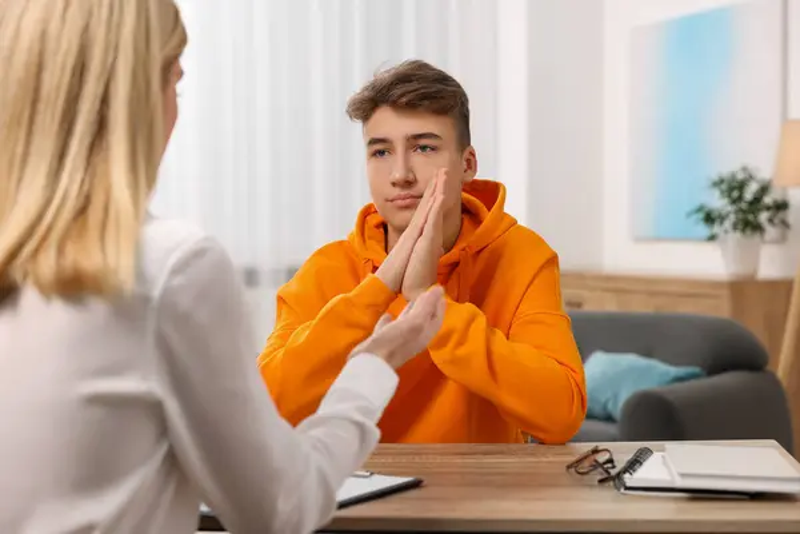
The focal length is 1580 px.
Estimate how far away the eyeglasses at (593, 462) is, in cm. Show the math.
Opposite edges: (571, 461), (612, 477)
True size ≈ 4.8 cm
Size in pixels = √((612 - 571)² + (477 - 461)²) = 44 px
Depth = focal length × true size / size in pixels = 1580 × 4.8 / 44 = 172.4 cm
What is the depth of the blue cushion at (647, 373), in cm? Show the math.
Opposite edges: (583, 367), (704, 375)
True size ≈ 24.9 cm
Size in pixels = √((704 - 583)² + (375 - 367)²) = 121 px
Depth = focal length × true size / size in pixels = 1580 × 24.9 / 121 = 325.1 cm
